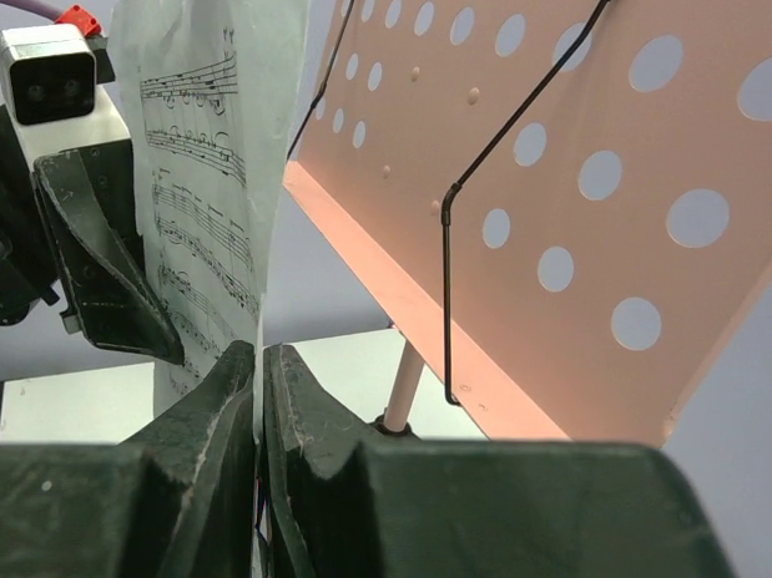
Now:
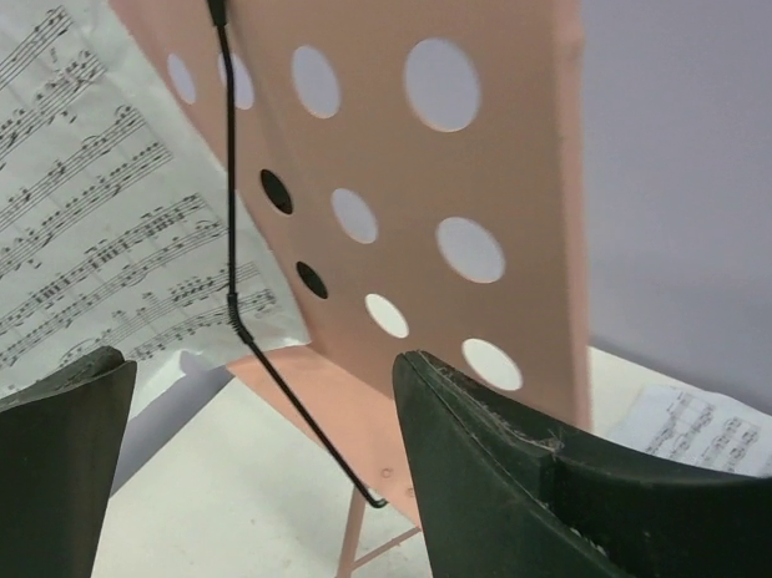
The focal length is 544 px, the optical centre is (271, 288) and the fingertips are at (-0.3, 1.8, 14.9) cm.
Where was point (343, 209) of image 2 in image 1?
[592, 169]
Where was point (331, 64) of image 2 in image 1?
[684, 54]
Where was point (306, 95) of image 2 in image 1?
[636, 72]
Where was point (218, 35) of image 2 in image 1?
[596, 6]
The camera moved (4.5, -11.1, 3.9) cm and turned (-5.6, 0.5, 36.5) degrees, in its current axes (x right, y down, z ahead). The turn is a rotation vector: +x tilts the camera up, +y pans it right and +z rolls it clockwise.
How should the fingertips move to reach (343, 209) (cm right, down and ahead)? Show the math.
In image 1: (592, 169)
Lens distortion: small
Corrected for the turn = (592, 169) rotated by (5.6, -0.5, -36.5) degrees = (444, -59)
Parallax in y = -59 - 209 = -268 px
Pixels from centre = -59 - 288 = -347 px
Depth = (focal length * move down - pixels from centre * move ahead) / parallax = (544 * (-11.1) - (-347) * 3.9) / (-268) = (-6038.4 - (-1353.3)) / (-268) = -4685.1 / (-268) = 17.5 cm
Right of the camera = (x - centre x) * depth / focal length = (343 - 271) * 17.5 / 544 = 2.3 cm
Down from the camera = (y - centre y) * depth / focal length = (209 - 288) * 17.5 / 544 = -2.5 cm
Offset = (right, down, depth) - fingertips = (2.3, -2.5, 17.5) - (-0.3, 1.8, 14.9) = (2.6, -4.3, 2.6) cm
Would closing now pinch that exact spot? no
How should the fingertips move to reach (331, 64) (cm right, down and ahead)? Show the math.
In image 1: (684, 54)
Lens distortion: small
Corrected for the turn = (684, 54) rotated by (5.6, -0.5, -36.5) degrees = (455, -224)
Parallax in y = -224 - 64 = -288 px
Pixels from centre = -224 - 288 = -512 px
Depth = (focal length * move down - pixels from centre * move ahead) / parallax = (544 * (-11.1) - (-512) * 3.9) / (-288) = (-6038.4 - (-1996.8)) / (-288) = -4041.6 / (-288) = 14.0 cm
Right of the camera = (x - centre x) * depth / focal length = (331 - 271) * 14.0 / 544 = 1.5 cm
Down from the camera = (y - centre y) * depth / focal length = (64 - 288) * 14.0 / 544 = -5.8 cm
Offset = (right, down, depth) - fingertips = (1.5, -5.8, 14.0) - (-0.3, 1.8, 14.9) = (1.8, -7.6, -0.9) cm
Would closing now pinch that exact spot? no
